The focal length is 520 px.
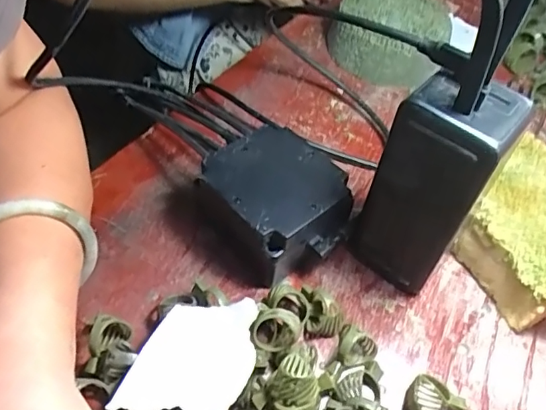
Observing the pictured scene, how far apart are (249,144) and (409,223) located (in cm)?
11.4

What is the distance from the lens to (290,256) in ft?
1.050

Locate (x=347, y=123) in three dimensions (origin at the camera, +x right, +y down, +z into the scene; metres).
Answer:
(0.062, -0.068, 0.430)

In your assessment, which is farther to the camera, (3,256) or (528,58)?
(528,58)

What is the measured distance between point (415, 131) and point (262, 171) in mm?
106

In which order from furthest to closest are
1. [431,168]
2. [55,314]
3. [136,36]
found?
[136,36]
[431,168]
[55,314]

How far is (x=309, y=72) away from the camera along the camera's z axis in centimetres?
45.3

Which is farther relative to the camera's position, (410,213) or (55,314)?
(410,213)

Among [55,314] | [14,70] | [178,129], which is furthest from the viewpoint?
[178,129]

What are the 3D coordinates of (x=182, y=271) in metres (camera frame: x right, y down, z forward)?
(-0.058, 0.042, 0.329)

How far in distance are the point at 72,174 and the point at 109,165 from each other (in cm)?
6.9

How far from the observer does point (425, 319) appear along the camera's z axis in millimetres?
322

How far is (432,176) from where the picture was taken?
26.8cm

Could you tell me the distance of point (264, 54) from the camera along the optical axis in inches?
18.79

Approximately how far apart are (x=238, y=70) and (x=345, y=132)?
0.121 m

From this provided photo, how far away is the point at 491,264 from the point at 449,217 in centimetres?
7.0

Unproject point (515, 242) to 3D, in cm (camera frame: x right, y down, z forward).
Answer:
(14.8, 2.3, 31.3)

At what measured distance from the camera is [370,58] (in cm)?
45.9

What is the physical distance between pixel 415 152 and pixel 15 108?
234 mm

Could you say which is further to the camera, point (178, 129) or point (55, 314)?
point (178, 129)

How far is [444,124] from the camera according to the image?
0.242m

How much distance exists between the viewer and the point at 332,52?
0.479 m

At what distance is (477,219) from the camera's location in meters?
0.327
